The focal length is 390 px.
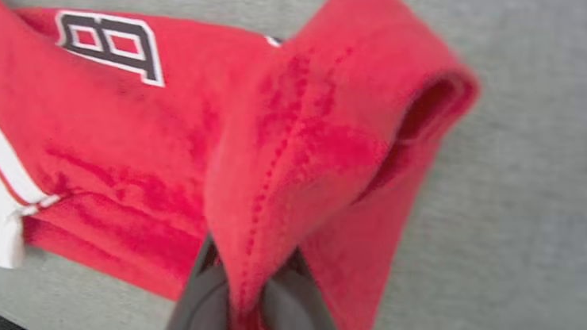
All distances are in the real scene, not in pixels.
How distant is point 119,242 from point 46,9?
0.450ft

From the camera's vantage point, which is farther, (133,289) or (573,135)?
(133,289)

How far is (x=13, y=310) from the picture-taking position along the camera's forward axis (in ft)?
0.714

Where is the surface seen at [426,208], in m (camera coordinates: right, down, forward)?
(0.053, 0.018, 0.163)

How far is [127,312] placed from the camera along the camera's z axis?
19.6 centimetres

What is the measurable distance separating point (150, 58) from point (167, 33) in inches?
0.58

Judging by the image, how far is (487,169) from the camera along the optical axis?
0.159 m

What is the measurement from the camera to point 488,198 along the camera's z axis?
0.520 ft

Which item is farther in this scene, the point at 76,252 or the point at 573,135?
the point at 76,252

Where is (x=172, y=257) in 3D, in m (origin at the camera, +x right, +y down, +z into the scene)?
(-0.059, 0.045, 0.183)

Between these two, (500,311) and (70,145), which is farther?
(70,145)

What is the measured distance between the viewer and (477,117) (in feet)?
0.529

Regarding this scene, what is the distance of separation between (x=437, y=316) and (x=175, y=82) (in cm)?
15.5

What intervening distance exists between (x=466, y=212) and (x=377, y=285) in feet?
0.147

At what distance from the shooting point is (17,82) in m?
0.195

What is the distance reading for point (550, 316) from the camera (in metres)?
0.152

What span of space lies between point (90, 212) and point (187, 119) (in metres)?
0.075

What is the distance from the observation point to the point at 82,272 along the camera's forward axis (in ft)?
0.675

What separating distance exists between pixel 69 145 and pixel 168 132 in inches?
2.28

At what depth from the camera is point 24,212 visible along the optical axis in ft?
0.643

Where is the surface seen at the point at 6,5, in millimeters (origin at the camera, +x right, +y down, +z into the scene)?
(-172, -97, 218)
